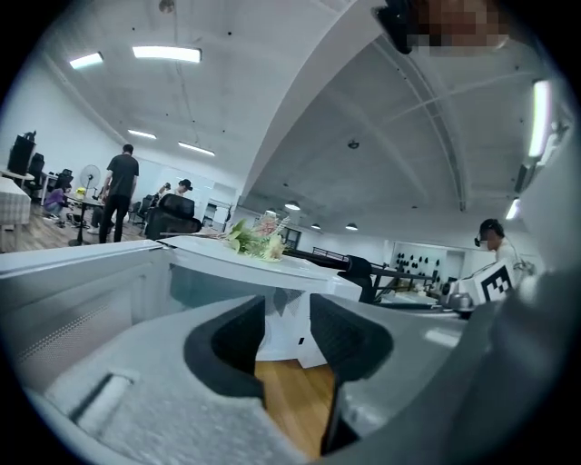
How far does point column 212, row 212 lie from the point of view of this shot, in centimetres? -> 449.7 centimetres
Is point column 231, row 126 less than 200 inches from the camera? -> Yes
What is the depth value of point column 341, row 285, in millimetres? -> 279 millimetres
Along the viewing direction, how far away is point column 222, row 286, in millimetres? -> 452 millimetres
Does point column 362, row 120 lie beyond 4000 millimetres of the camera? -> No
